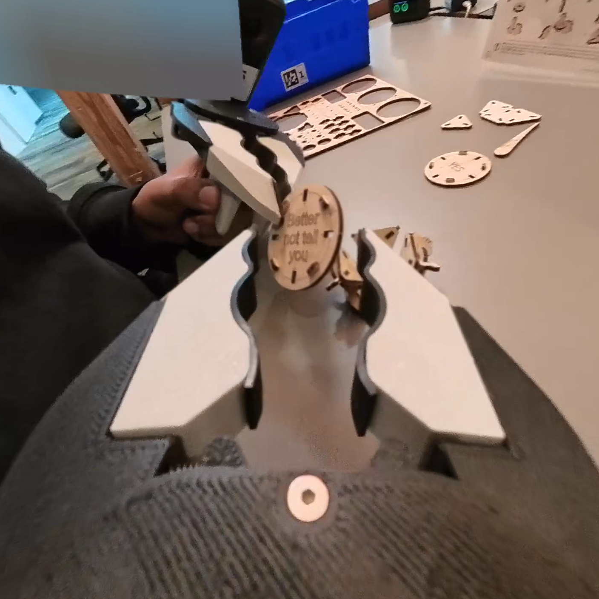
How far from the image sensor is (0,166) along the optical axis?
0.764 feet

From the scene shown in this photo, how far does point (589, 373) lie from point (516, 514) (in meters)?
0.148

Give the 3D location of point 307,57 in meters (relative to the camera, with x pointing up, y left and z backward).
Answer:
(0.380, -0.015, -0.490)

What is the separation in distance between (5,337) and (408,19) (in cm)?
83.2

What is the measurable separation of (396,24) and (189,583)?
2.918 ft

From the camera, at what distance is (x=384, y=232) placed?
220 millimetres

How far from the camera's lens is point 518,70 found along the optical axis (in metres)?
0.365

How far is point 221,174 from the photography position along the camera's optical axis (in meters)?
0.189

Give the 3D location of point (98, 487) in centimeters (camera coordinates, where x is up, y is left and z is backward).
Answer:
(-2.9, 3.1, -5.9)

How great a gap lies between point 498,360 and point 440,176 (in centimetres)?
25.0

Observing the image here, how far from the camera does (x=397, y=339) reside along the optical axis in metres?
0.082

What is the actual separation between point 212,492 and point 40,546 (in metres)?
0.025

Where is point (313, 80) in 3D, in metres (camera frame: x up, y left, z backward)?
(0.362, -0.026, -0.521)

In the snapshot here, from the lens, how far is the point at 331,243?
0.147 metres

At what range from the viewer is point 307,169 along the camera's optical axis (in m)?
0.362

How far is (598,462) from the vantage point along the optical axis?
141 mm

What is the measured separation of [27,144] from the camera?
13.338ft
